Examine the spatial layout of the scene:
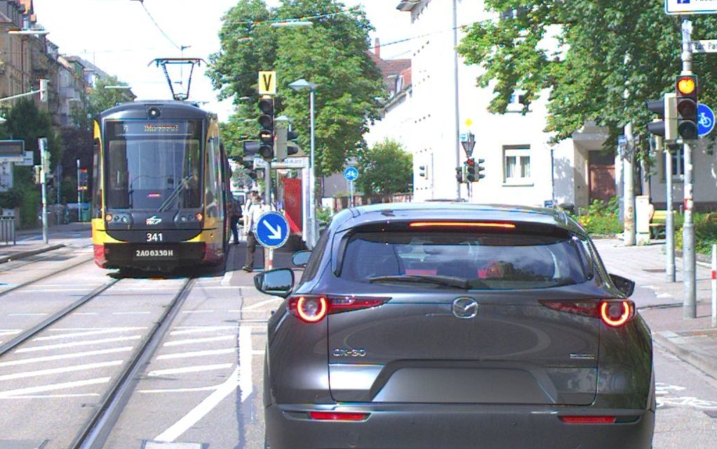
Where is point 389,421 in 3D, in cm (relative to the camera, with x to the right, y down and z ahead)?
(13, 84, 1031)

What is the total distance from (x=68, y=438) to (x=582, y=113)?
6408cm

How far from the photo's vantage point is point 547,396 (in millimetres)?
10413

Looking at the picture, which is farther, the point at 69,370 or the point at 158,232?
the point at 158,232

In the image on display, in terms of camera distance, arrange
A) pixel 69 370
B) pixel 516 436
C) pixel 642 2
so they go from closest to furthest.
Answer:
pixel 516 436
pixel 69 370
pixel 642 2

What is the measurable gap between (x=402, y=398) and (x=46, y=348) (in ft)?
47.2

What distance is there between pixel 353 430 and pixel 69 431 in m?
5.61

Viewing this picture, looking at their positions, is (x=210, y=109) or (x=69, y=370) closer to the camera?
(x=69, y=370)

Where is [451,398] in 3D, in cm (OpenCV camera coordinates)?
(41, 75, 1048)

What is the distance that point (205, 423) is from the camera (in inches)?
654

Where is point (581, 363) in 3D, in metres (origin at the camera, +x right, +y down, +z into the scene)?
(0.97, 0.60, 10.47)

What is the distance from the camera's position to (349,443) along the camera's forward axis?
10.4 m

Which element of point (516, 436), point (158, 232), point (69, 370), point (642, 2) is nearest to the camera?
point (516, 436)

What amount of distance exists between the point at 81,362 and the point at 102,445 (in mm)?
7206

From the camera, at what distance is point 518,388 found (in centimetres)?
1049

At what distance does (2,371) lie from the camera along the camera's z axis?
21262 mm

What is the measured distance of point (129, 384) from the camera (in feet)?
64.2

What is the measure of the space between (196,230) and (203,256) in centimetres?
118

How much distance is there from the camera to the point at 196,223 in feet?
154

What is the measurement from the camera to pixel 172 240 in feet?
157

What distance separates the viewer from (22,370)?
2138 cm

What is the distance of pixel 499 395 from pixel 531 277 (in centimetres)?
61
